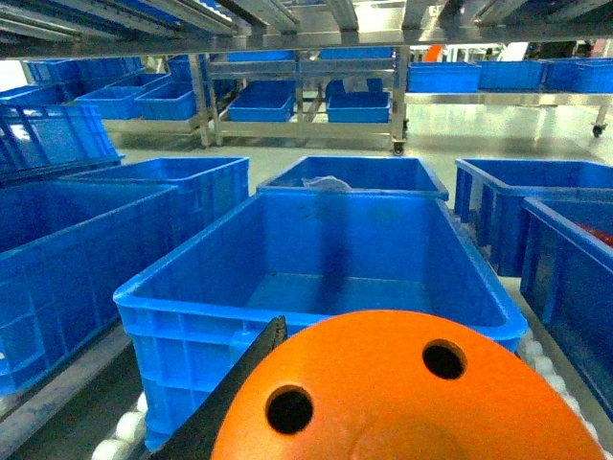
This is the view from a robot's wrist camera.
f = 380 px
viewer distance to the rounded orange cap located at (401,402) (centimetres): 6
